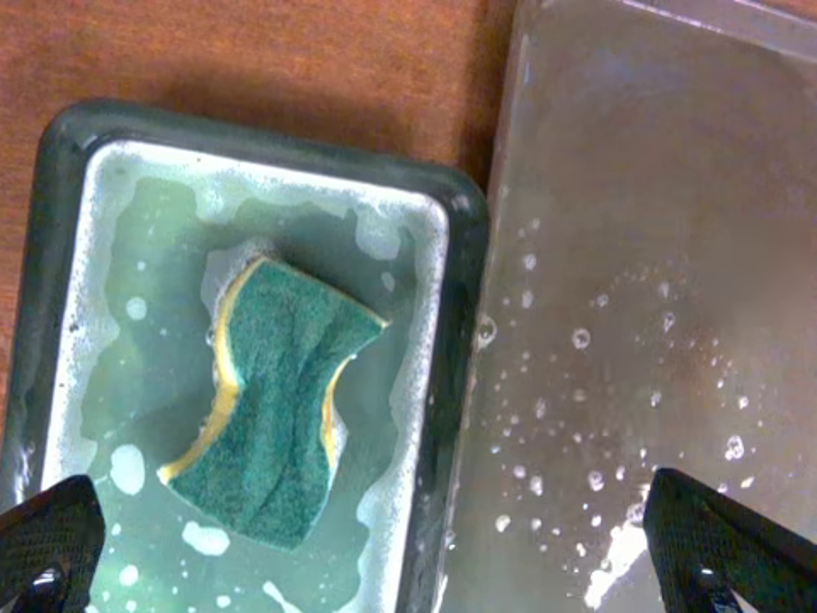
Input: how much do we translate the arm in the plane normal to the approach direction to target the wet tray at pixel <169, 189>
[mm]
Output: left by 97, up by 9
Input: How far off are the gripper fingertips from the sponge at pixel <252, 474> (mm)? Digits only.
Output: 162
Input: Suppose you drive the end effector forward by 100 mm. Would you still come up short of the wet tray at pixel <169, 189>? Write 1 for yes and 0 for no.
Output: 1
